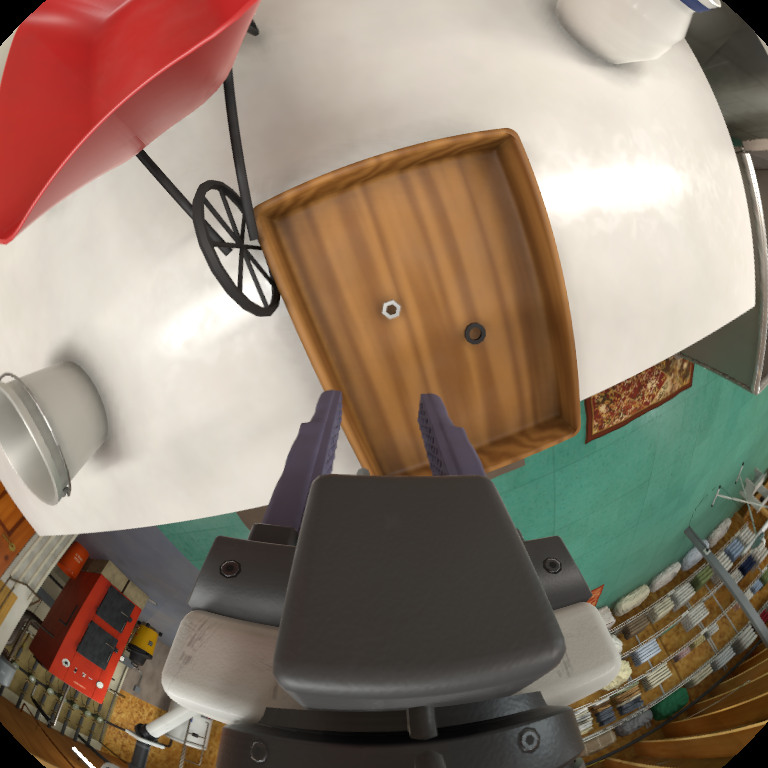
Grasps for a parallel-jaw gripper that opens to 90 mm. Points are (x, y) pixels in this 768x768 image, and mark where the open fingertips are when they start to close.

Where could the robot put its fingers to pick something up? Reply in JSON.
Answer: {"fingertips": [[371, 315], [410, 300]]}

